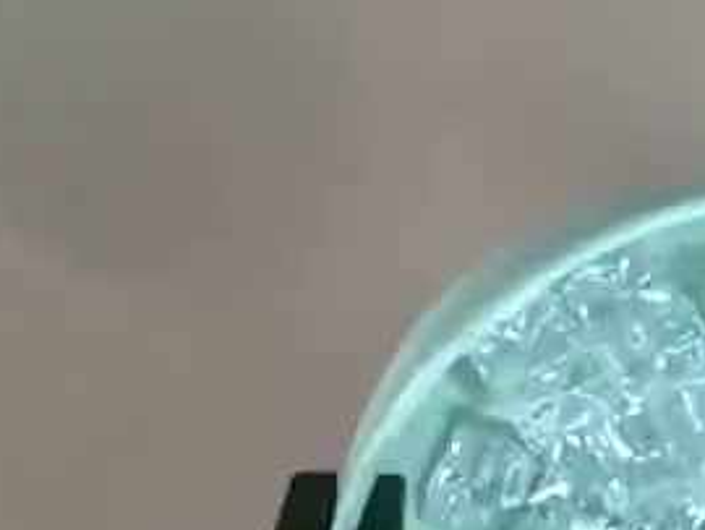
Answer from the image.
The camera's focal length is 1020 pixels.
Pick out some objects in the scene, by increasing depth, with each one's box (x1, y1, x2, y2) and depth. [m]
clear ice cube: [514, 392, 616, 457]; 0.172 m
clear ice cube: [601, 392, 676, 491]; 0.173 m

